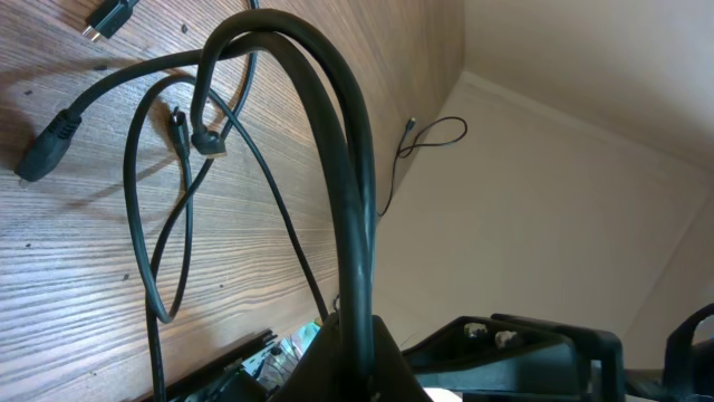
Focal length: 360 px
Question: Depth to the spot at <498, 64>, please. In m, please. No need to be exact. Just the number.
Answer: 0.87

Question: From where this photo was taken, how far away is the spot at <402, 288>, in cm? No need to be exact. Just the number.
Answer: 100

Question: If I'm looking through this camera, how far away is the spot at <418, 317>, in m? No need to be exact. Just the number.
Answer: 0.98

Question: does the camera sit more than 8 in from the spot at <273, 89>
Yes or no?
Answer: yes

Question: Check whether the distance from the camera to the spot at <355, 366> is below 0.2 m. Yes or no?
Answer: yes

